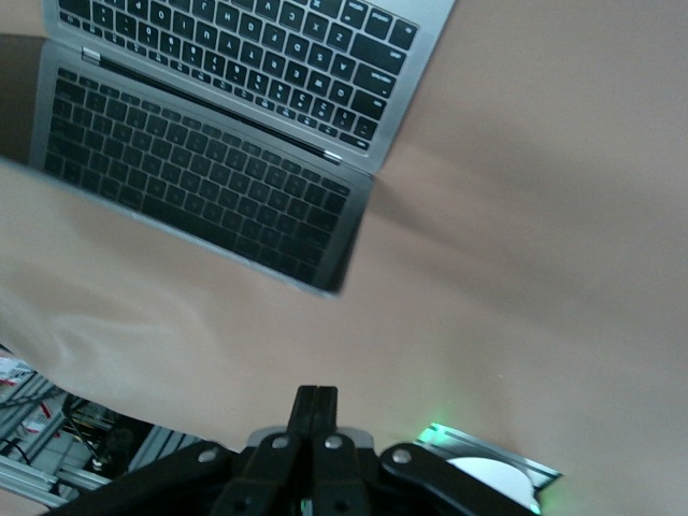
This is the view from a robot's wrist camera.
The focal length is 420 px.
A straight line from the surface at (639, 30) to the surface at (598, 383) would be 354 millimetres long.
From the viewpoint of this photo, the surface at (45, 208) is 463 millimetres away.
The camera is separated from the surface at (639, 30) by 279 millimetres.
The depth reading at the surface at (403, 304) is 448 millimetres.
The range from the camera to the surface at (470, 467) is 554 millimetres.
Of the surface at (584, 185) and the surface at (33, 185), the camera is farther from the surface at (33, 185).
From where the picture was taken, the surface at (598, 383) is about 460 millimetres away.
